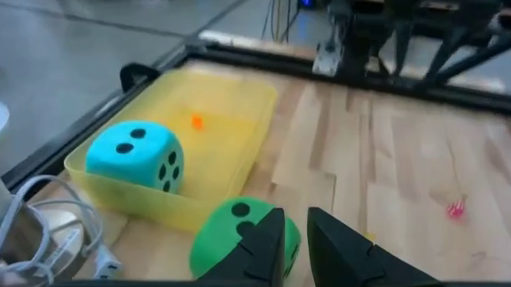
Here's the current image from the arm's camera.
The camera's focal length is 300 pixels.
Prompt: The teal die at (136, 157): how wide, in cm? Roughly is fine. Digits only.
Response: 10

